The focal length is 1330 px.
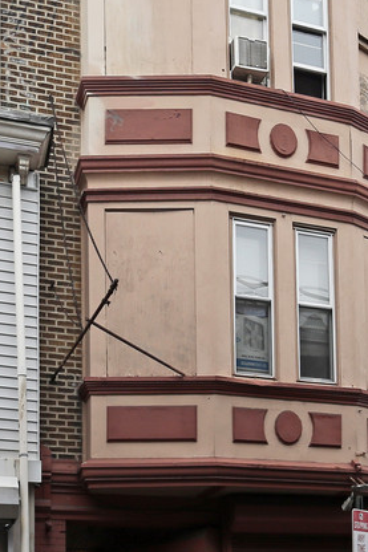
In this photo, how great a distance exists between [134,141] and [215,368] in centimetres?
271

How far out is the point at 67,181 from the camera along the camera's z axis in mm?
15383

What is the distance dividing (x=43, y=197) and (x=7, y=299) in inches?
60.3

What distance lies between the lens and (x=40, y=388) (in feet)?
48.1

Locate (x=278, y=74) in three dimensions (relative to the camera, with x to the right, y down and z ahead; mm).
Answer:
(1113, -2375, 15694)

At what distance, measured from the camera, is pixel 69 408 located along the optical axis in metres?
14.8

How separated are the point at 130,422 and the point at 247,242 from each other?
2.51 meters

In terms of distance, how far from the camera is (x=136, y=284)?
581 inches

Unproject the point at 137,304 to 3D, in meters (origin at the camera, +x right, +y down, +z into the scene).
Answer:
(-0.51, 0.31, 14.71)

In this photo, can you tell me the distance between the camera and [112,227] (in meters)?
14.9

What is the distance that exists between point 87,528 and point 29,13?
6.21 m

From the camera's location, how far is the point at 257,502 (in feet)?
48.6

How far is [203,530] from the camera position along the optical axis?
14946mm

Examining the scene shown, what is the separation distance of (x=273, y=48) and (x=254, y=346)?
3.57 metres

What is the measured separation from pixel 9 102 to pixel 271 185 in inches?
123

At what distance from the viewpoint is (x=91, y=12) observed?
15231 millimetres

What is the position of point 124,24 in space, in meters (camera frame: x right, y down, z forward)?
(-0.68, -2.88, 15.25)

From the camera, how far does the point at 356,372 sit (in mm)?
15544
